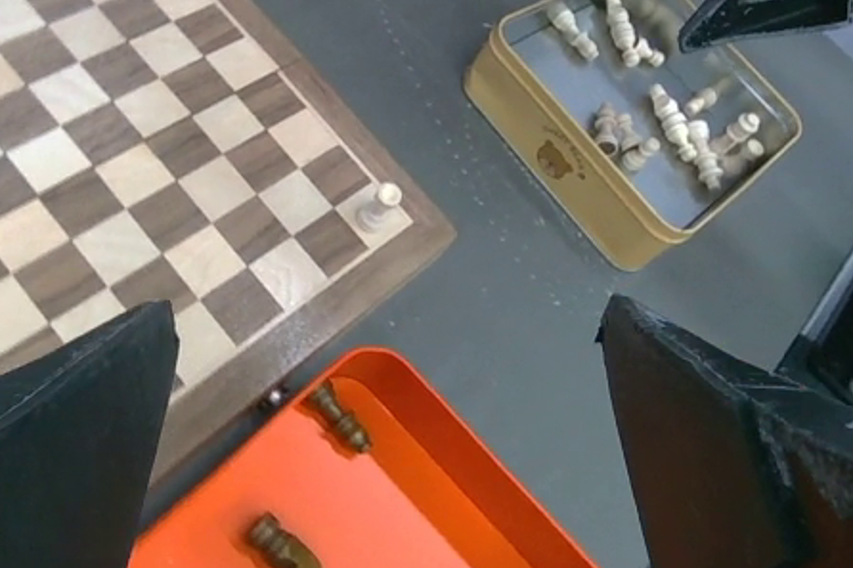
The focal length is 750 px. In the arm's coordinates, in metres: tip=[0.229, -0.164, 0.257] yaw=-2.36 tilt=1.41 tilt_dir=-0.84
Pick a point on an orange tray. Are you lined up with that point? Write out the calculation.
Orange tray: pixel (415, 523)
Spot straight below the gripper: (230, 511)
Offset right in the image ≈ 0.093 m
Offset up in the image ≈ 0.000 m
Image right, in the arm's axes = (cos(yaw), sin(yaw)) = (cos(-2.36), sin(-2.36)) = (-0.710, -0.704)
Image up, in the arm's axes = (-sin(yaw), cos(yaw)) = (0.704, -0.710)
Move = offset right · image right + offset up · image up = 0.093 · (-0.710, -0.704) + 0.000 · (0.704, -0.710) = (-0.066, -0.065) m
New position = tip + move = (0.229, -0.164) + (-0.066, -0.065) = (0.163, -0.229) m
Distance to move = √((-0.066)² + (-0.065)²) = 0.093 m
Lined up (within 0.02 m)? 0.093 ≥ 0.02, so no
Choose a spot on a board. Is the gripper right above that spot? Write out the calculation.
Board: pixel (33, 144)
Spot straight below the gripper: (230, 511)
Offset right in the image ≈ -0.119 m
Offset up in the image ≈ 0.162 m
Image right, in the arm's axes = (cos(yaw), sin(yaw)) = (cos(-2.36), sin(-2.36)) = (-0.710, -0.704)
Image up, in the arm's axes = (-sin(yaw), cos(yaw)) = (0.704, -0.710)
Move = offset right · image right + offset up · image up = -0.119 · (-0.710, -0.704) + 0.162 · (0.704, -0.710) = (0.199, -0.031) m
New position = tip + move = (0.229, -0.164) + (0.199, -0.031) = (0.428, -0.195) m
Distance to move = √(0.199² + (-0.031)²) = 0.201 m
Lined up (within 0.02 m)? 0.201 ≥ 0.02, so no
